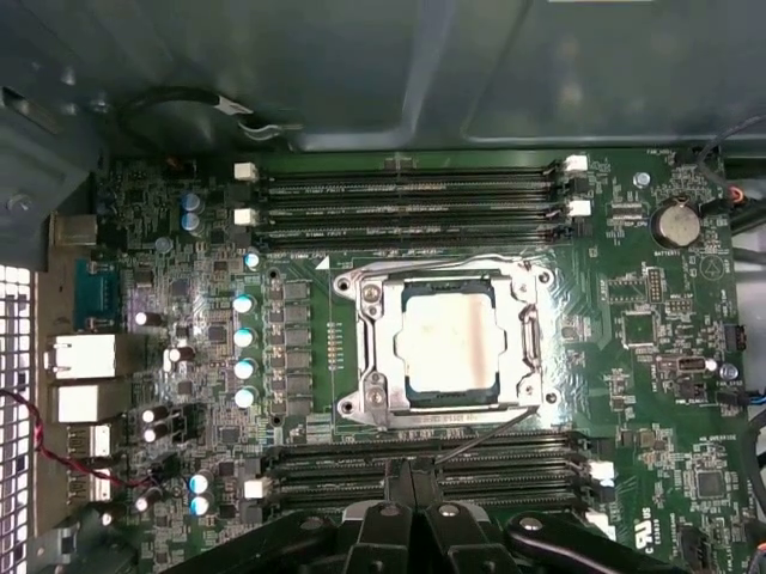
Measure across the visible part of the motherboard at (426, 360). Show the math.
True span ≈ 28.2 cm
Edge pixels: (146, 361), (740, 360)
Span in the image = √((740 − 146)² + (361 − 360)²) = 594 px
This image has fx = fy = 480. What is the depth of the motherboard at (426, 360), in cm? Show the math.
Depth = focal length × true span ÷ span in the image = 480 × 28.2 ÷ 594 = 22.8 cm
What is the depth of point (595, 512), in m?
0.203
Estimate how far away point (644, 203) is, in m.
0.232
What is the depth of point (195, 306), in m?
0.218
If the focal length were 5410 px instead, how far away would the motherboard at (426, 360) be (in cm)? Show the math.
Depth = focal length × true span ÷ span in the image = 5410 × 28.2 ÷ 594 = 256.8 cm
